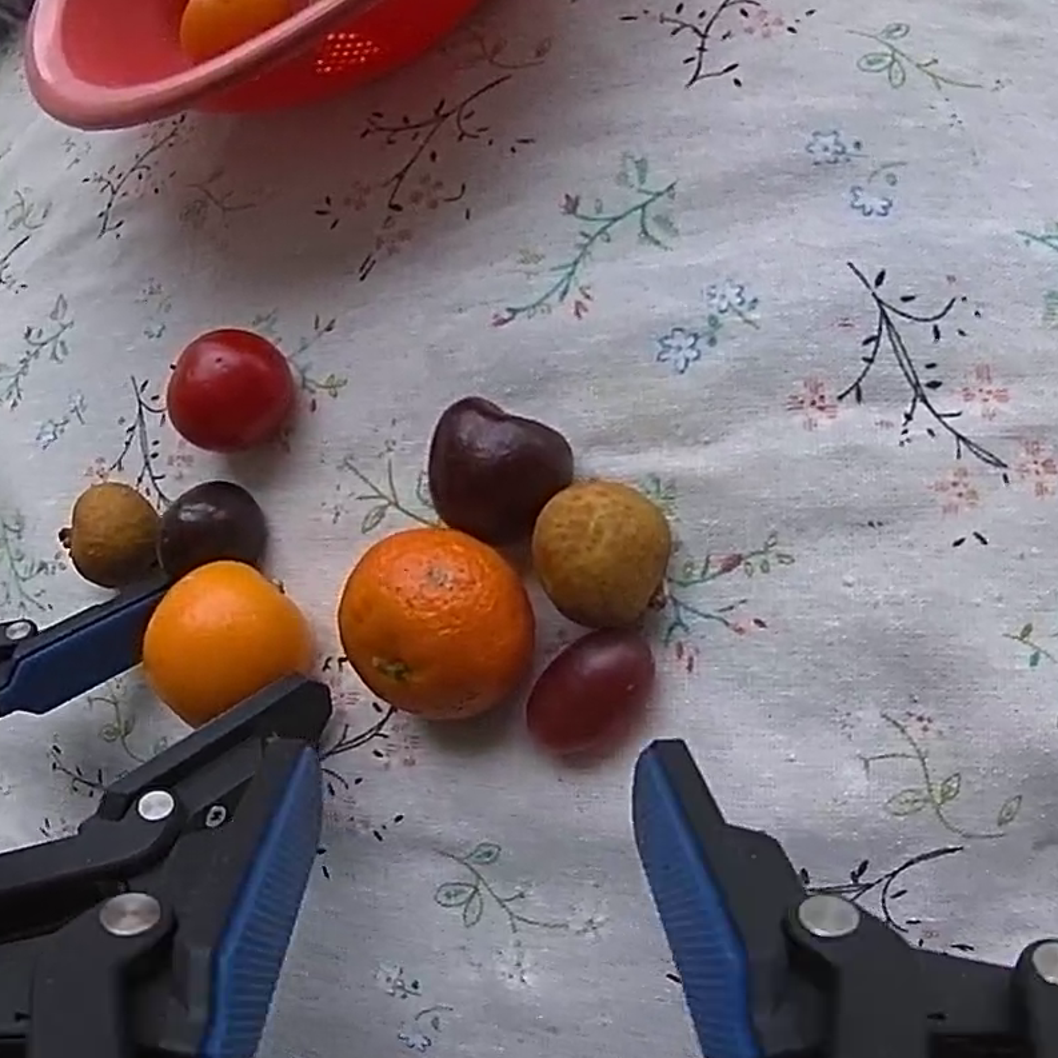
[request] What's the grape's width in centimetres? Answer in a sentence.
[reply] I'd estimate 2.0 centimetres.
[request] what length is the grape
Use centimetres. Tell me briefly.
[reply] About 2.9 centimetres, I think.
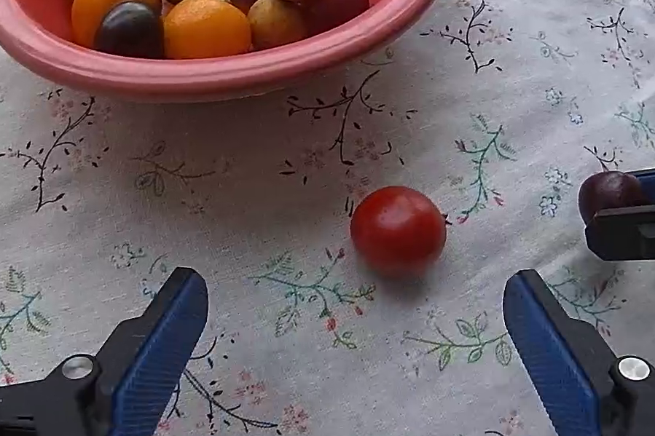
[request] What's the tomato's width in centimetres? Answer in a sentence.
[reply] I'd estimate 3.2 centimetres.
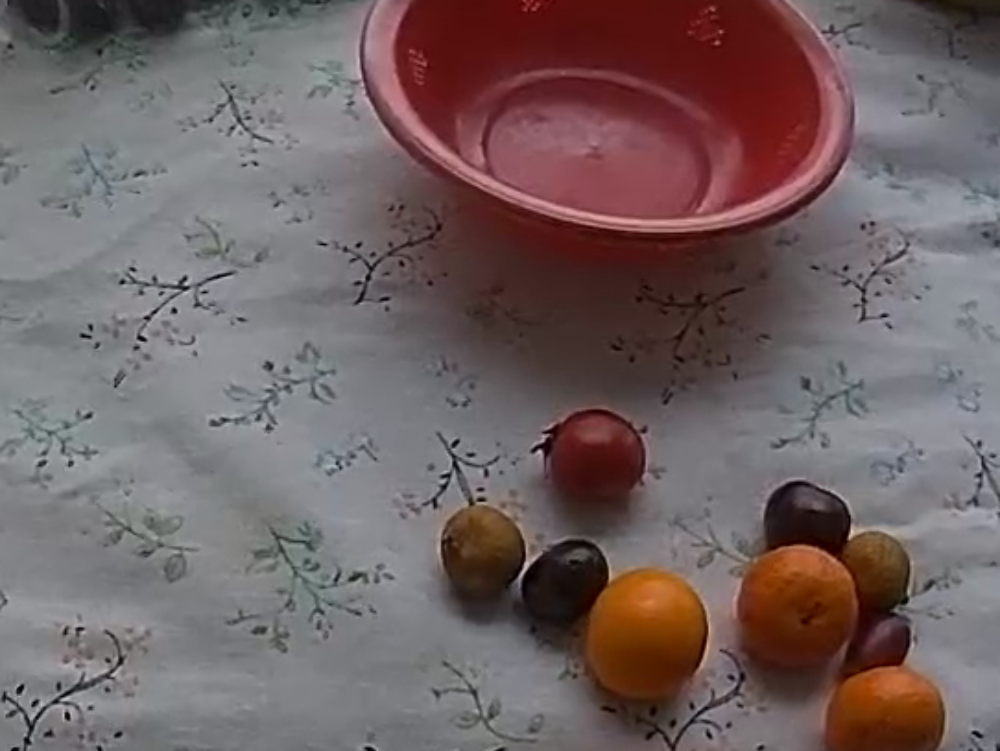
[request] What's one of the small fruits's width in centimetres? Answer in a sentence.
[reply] I'd estimate 3.8 centimetres.
